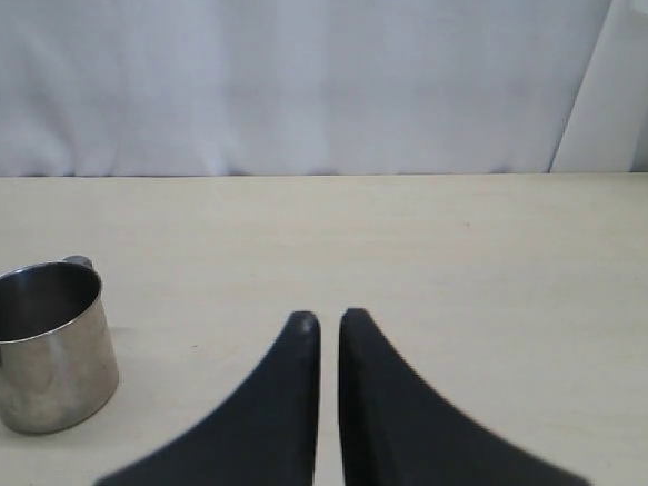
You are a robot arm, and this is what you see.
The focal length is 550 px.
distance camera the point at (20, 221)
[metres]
0.595 metres
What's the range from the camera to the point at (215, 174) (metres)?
0.708 metres
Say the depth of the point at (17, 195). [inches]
25.7 inches
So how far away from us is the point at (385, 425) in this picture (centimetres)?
7.2 centimetres
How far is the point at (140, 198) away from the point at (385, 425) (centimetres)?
62.3 centimetres
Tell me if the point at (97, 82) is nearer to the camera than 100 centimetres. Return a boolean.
True
